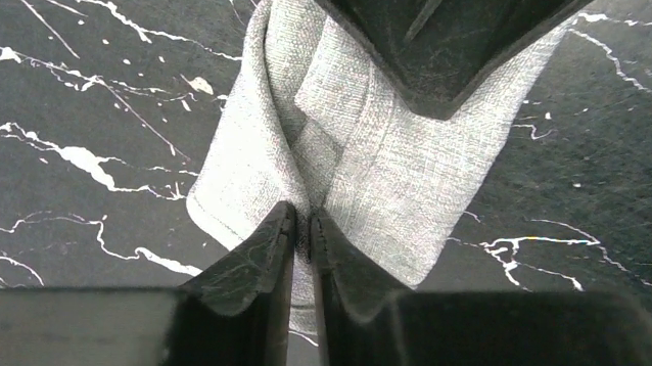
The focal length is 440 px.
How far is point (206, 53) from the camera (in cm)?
16.2
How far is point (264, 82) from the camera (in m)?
0.144
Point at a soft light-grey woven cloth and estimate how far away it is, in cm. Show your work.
Location: (323, 143)
Edge pixels: (228, 100), (496, 155)
Span in pixels = √((496 − 228)² + (155 − 100)²) = 274 px
Physical span ≈ 9.0 cm
Depth = focal length × physical span / span in pixels = 440 × 9.0 / 274 = 14.5 cm
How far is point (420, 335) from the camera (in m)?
0.032
